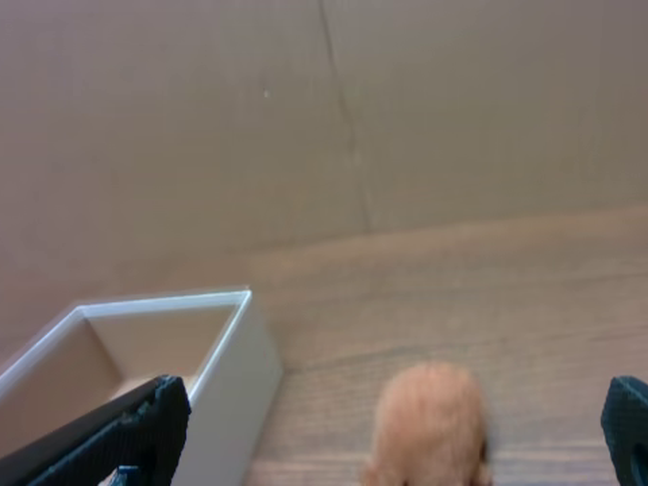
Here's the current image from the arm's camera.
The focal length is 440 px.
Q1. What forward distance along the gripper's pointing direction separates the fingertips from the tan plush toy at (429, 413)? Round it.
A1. 5 inches.

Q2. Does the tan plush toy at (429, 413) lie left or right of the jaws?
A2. Right.

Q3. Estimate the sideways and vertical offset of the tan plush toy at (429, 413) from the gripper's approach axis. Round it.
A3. Right: 1 inch, then down: 6 inches.

